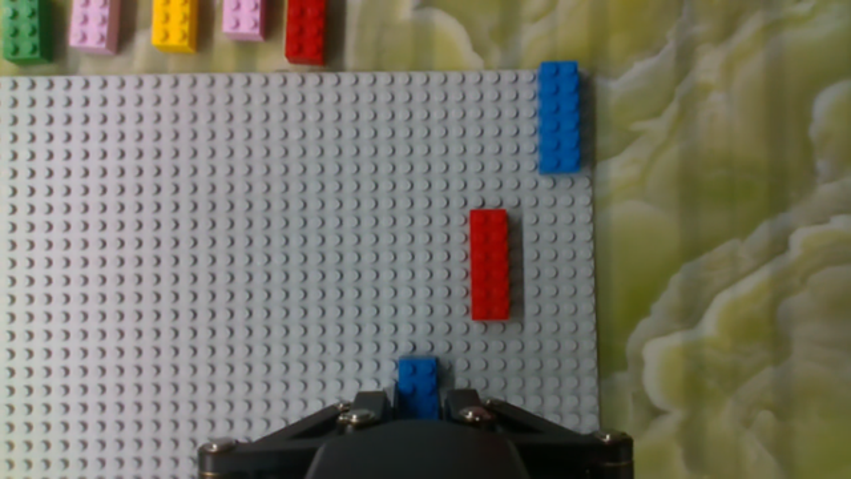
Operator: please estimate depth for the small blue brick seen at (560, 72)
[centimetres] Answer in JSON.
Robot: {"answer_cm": 25.9}
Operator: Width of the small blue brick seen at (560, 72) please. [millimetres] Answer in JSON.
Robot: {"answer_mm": 17}
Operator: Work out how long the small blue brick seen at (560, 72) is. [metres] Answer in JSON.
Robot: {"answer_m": 0.047}
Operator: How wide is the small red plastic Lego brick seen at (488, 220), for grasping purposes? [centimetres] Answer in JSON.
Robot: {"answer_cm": 1.6}
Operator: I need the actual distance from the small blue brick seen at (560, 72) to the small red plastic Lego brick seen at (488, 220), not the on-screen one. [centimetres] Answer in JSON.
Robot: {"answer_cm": 7.1}
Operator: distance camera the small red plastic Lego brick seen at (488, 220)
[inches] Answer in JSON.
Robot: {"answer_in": 10.1}
